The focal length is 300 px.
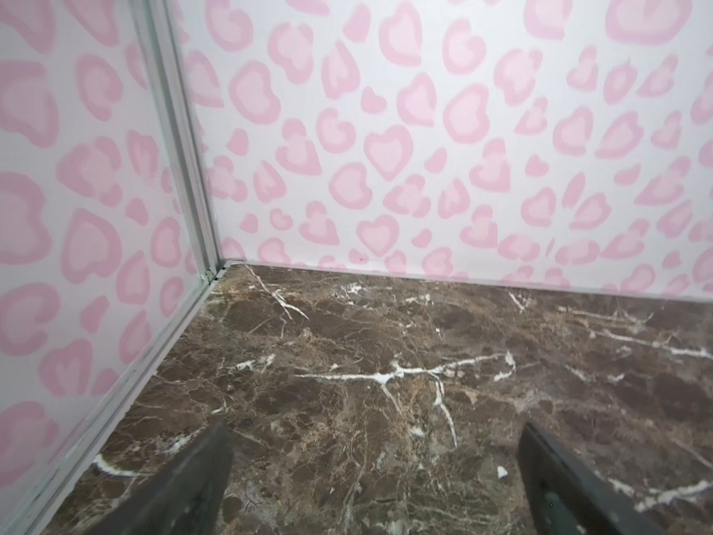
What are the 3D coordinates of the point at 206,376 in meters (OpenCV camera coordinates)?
(-0.166, 0.114, 0.344)

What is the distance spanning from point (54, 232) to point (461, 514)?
44.2cm

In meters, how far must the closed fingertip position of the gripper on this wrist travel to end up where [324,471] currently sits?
0.217

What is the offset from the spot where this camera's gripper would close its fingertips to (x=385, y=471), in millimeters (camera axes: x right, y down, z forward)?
(23, 123, 178)

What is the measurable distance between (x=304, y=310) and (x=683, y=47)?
598 millimetres

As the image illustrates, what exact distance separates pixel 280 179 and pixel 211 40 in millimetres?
180

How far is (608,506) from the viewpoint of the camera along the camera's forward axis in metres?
0.058

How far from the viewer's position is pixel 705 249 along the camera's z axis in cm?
49.5

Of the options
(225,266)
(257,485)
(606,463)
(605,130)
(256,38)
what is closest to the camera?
(257,485)

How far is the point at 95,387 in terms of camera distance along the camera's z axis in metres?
0.354

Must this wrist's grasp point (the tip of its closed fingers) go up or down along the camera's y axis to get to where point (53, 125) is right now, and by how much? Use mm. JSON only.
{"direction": "up", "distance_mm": 174}

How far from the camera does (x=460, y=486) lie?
264 mm

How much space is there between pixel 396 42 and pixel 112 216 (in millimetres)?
400

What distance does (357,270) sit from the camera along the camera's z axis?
0.524 metres

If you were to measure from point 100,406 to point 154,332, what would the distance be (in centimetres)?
10.8

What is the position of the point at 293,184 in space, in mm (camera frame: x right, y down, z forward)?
(-100, -124, 485)

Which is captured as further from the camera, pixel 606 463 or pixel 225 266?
pixel 225 266

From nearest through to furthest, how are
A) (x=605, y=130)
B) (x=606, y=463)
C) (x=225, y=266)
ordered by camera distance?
(x=606, y=463) → (x=605, y=130) → (x=225, y=266)

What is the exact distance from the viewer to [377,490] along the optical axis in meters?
0.261

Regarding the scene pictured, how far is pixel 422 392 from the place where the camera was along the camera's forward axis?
13.33 inches

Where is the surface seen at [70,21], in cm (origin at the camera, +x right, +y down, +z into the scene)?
(-26.9, -21.8, 29.6)

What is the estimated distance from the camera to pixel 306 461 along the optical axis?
10.92 inches

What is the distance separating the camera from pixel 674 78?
381 mm

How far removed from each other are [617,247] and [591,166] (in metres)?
0.163

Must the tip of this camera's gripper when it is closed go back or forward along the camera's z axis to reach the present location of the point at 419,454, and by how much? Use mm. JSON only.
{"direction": "forward", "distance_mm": 191}

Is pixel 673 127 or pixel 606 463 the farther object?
pixel 673 127

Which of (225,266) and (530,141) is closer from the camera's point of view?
(530,141)
